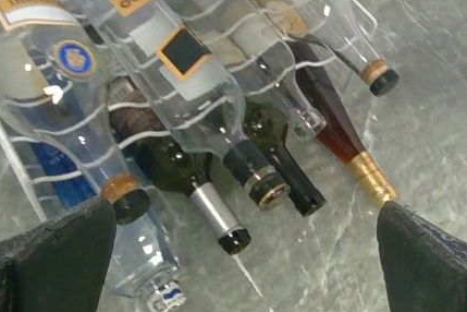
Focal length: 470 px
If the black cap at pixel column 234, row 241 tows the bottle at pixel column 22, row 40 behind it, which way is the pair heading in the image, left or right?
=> right
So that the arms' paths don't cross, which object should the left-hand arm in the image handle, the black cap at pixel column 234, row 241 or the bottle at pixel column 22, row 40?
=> the bottle
